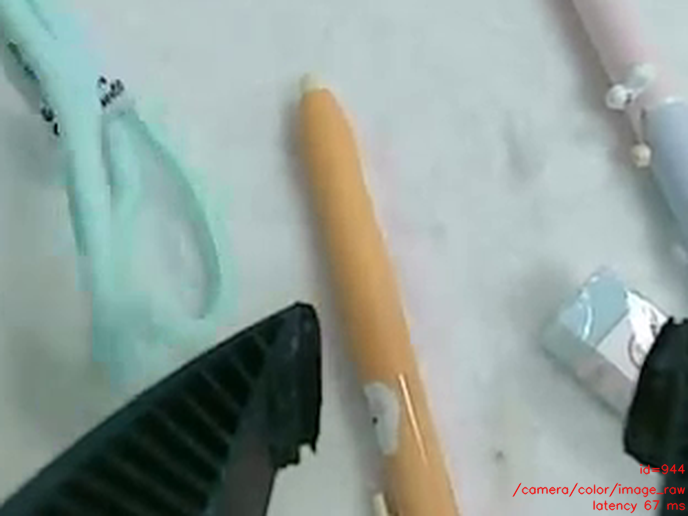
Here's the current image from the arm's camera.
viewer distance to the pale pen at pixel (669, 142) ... 21.1 cm
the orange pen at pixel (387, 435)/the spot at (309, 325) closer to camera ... the spot at (309, 325)
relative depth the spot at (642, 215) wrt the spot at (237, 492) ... 10.3 cm
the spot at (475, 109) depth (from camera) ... 22.3 cm
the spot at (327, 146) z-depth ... 21.0 cm
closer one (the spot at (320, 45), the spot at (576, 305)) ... the spot at (576, 305)
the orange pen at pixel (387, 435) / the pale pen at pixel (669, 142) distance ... 8.8 cm
